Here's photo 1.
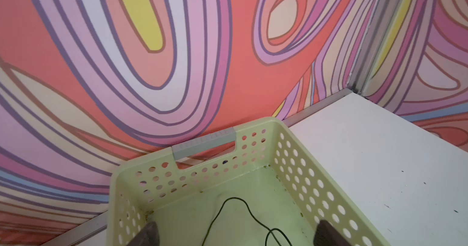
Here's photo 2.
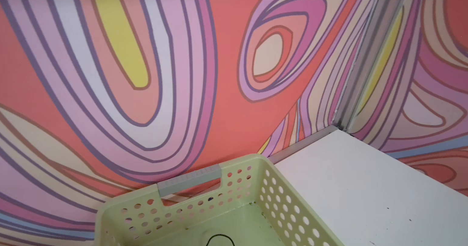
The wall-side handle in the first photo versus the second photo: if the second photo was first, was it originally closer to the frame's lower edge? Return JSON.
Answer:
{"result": "yes"}
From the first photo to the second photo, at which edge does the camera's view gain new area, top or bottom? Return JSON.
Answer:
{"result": "top"}
